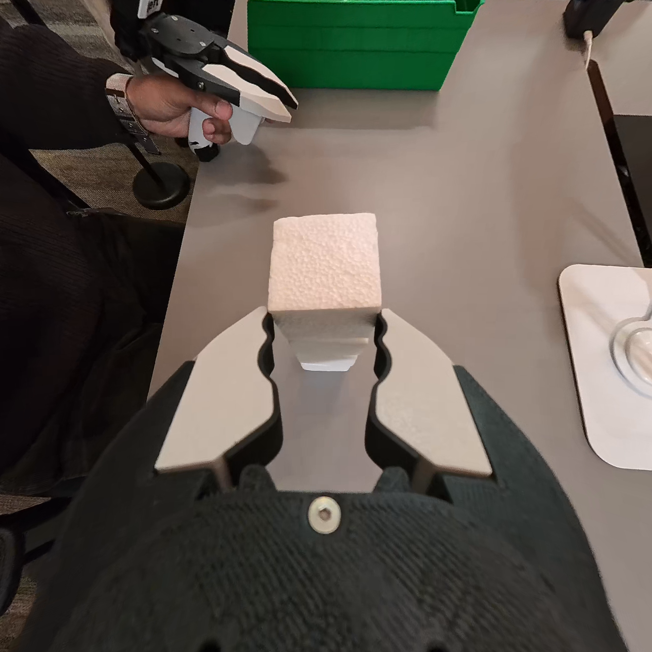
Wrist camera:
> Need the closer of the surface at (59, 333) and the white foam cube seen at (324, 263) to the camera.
The white foam cube seen at (324, 263)
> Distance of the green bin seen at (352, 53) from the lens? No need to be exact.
About 37 cm
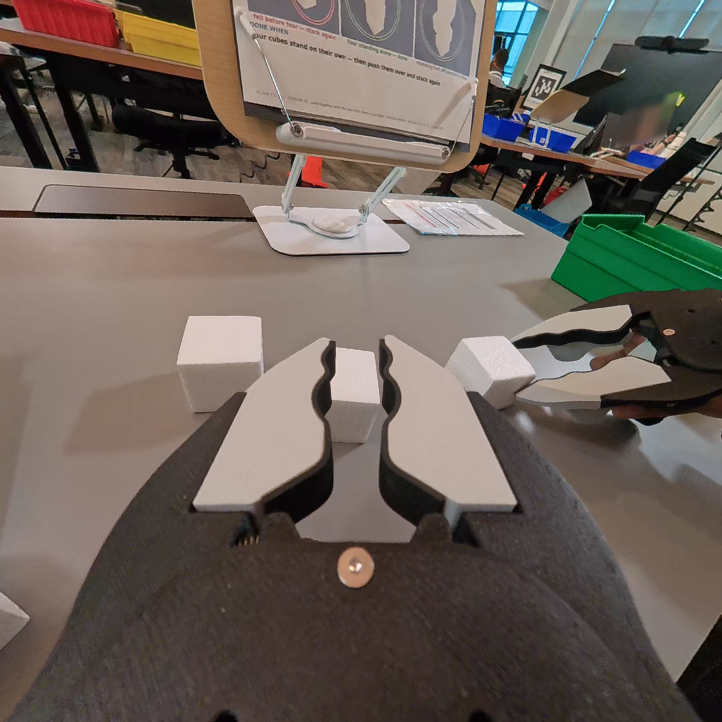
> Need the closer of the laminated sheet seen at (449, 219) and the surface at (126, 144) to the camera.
The laminated sheet seen at (449, 219)
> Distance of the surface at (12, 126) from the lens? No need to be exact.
About 249 cm
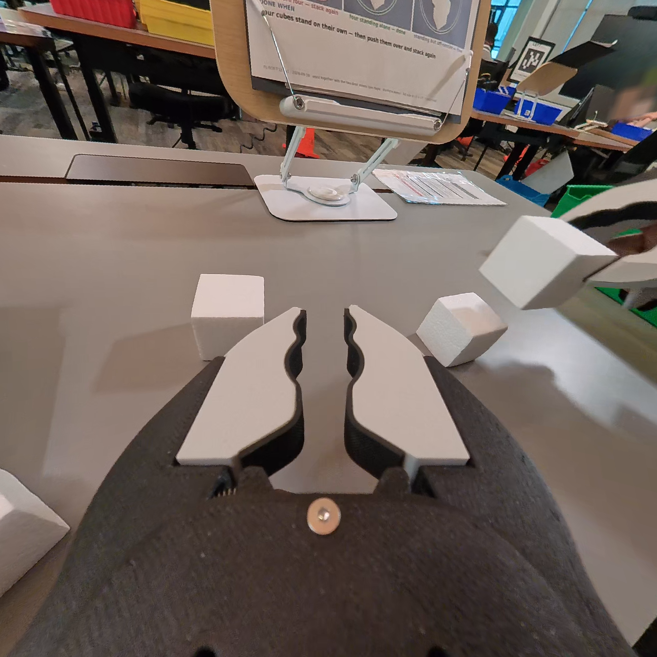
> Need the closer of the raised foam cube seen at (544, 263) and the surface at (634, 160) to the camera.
The raised foam cube seen at (544, 263)
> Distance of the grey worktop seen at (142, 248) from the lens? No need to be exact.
About 30 cm
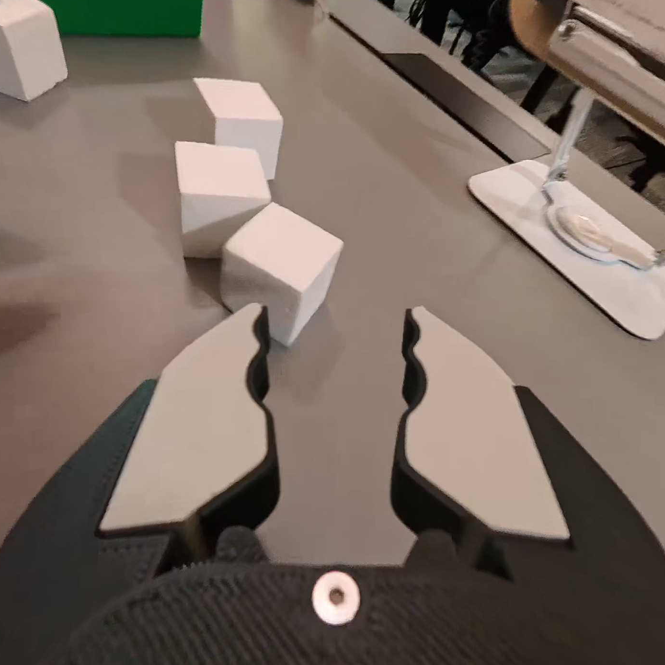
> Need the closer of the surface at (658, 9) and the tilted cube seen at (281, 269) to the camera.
The tilted cube seen at (281, 269)
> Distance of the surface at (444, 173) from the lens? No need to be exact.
About 40 cm
